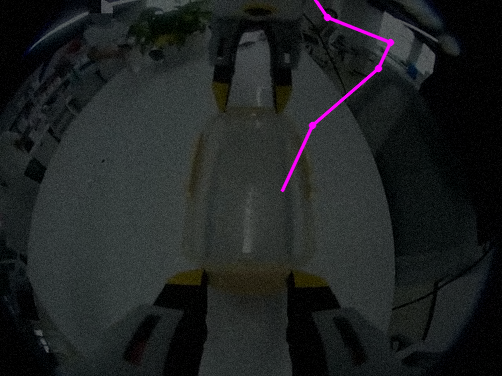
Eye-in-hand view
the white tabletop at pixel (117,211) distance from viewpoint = 22.0 cm
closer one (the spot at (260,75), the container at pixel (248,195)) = The container at pixel (248,195)
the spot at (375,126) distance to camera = 28.5 cm
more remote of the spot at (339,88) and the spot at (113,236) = The spot at (339,88)
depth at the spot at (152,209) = 22.2 cm
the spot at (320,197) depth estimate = 22.5 cm
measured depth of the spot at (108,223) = 21.1 cm
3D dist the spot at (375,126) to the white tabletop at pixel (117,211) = 56.7 cm
